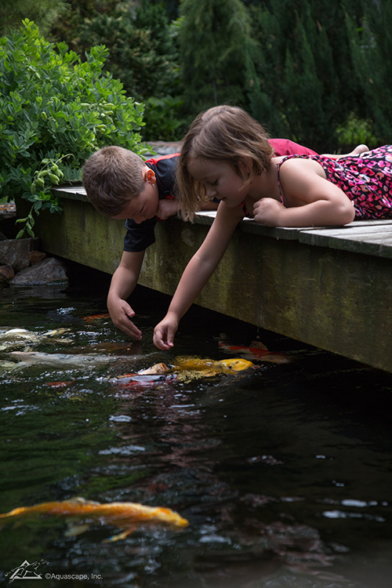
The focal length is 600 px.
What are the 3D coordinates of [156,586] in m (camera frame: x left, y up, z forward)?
(0.09, -0.67, 1.38)

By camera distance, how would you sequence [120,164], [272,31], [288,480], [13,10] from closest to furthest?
1. [288,480]
2. [120,164]
3. [13,10]
4. [272,31]

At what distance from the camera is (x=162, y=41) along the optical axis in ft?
44.1

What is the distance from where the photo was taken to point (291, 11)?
9.34 meters

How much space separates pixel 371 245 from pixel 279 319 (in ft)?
2.37

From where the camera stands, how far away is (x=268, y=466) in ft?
6.19

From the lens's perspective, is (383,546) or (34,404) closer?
(383,546)

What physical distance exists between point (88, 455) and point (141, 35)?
12295mm

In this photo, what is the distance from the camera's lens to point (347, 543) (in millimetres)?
1501

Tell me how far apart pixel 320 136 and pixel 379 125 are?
1439mm

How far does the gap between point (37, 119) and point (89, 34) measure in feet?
29.3

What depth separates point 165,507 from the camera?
1.64 meters

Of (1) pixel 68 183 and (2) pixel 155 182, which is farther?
(1) pixel 68 183

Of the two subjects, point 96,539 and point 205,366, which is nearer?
point 96,539

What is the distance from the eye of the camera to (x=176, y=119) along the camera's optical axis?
12445 mm

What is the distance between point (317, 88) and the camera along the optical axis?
8594 mm

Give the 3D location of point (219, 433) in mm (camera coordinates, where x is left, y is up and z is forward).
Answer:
(-85, -492, 2117)

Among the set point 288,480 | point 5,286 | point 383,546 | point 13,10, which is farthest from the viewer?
point 13,10

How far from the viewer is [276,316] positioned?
265cm

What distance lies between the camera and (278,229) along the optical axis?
2.42m

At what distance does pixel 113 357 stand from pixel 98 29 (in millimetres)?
11214

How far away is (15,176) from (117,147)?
192cm

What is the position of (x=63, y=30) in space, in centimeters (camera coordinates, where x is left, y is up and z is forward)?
(276, 550, 1251)
